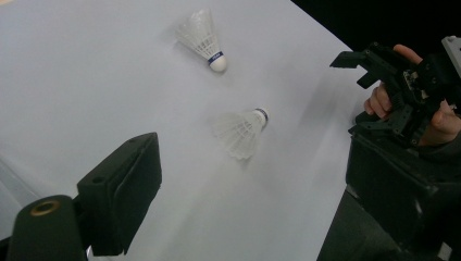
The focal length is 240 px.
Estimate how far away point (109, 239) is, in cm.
6.4
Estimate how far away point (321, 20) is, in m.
0.49
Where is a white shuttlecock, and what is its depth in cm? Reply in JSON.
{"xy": [237, 127], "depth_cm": 32.7}
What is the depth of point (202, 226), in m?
0.27
